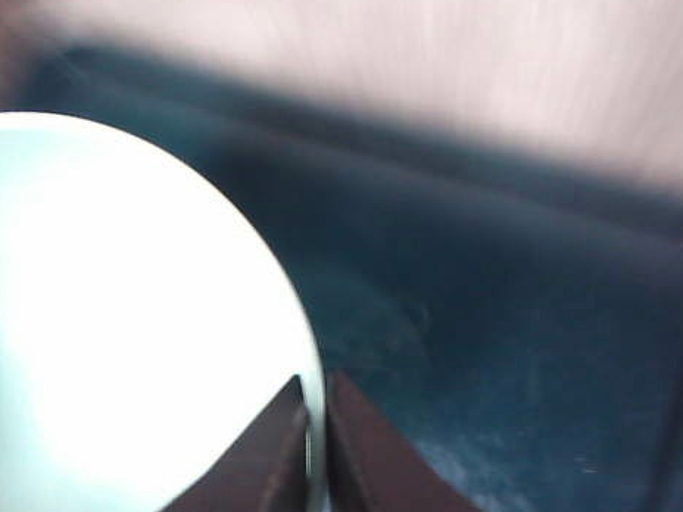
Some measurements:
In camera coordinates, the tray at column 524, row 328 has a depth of 0.215 m.
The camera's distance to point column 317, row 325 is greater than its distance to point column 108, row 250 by 0.066 m.
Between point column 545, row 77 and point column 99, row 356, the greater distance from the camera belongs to point column 545, row 77.
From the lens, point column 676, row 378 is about 0.205 m away.
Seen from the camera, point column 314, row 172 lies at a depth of 0.236 m.
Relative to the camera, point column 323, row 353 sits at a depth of 0.227 m.
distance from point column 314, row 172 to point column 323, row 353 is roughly 0.064 m
